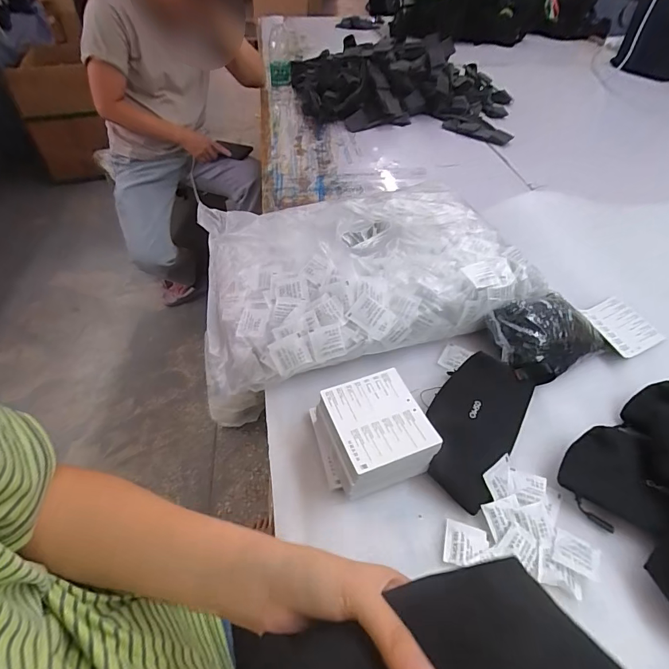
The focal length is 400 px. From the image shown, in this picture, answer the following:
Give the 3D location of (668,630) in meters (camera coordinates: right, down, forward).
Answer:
(0.282, 0.251, 0.342)

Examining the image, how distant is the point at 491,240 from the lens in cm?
59.3

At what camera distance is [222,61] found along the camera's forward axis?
117.5 cm

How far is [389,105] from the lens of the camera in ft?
4.03

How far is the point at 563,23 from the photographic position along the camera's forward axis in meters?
2.17

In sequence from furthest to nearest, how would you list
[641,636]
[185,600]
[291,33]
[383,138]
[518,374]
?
[291,33], [383,138], [518,374], [641,636], [185,600]

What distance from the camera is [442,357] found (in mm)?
548

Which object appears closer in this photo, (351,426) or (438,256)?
(351,426)

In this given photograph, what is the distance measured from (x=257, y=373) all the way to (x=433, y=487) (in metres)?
0.24

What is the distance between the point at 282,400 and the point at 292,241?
0.738 feet

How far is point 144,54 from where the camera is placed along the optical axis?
1161 mm

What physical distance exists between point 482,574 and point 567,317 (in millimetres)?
398

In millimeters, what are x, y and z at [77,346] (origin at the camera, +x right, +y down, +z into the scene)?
(-1021, 49, 1603)

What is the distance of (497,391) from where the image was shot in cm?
47.7

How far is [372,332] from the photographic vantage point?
1.632 ft

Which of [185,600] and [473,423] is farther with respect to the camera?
[473,423]

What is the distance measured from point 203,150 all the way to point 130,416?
0.93 metres

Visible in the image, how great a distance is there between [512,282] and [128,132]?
1364 mm

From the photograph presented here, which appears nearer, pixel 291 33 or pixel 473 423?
pixel 473 423

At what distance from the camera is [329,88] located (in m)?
1.19

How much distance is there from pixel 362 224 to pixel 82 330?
1.54 m

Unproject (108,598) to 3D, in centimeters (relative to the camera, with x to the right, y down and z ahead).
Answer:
(-16.7, 19.5, 29.8)

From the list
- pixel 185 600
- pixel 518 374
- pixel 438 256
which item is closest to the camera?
pixel 185 600
